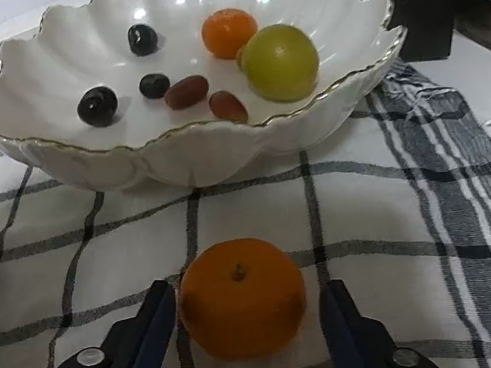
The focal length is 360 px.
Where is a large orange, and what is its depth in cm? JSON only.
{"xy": [243, 299], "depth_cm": 11.3}
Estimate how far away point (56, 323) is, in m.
0.143
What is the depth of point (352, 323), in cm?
8.9
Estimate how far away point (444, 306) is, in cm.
13.5
